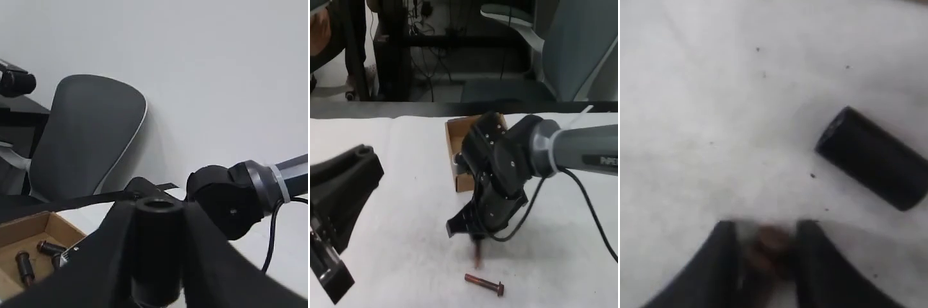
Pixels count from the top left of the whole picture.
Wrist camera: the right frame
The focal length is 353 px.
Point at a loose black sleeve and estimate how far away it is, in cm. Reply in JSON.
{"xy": [874, 168], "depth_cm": 10.6}
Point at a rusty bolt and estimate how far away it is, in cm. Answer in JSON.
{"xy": [766, 245], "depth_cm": 11.3}
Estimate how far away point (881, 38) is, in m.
0.12
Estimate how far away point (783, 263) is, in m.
0.12
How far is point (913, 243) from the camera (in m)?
0.13
